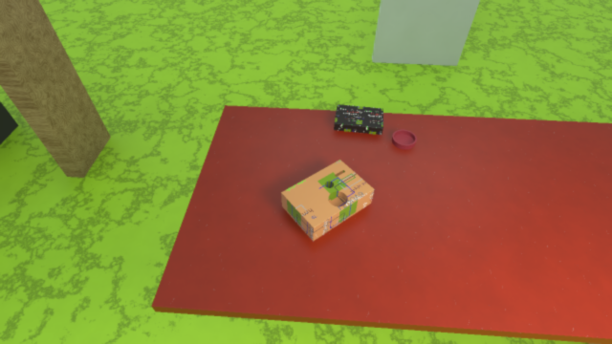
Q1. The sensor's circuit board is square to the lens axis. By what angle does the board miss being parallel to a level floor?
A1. 43°

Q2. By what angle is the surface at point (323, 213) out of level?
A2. 1°

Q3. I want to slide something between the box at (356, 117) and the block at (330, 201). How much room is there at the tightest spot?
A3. 0.159 m

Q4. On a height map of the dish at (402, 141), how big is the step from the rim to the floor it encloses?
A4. 0.011 m

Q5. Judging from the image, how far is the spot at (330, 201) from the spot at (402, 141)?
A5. 0.301 m

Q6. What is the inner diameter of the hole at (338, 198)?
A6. 0.042 m

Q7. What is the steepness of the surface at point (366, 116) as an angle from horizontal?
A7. 0°

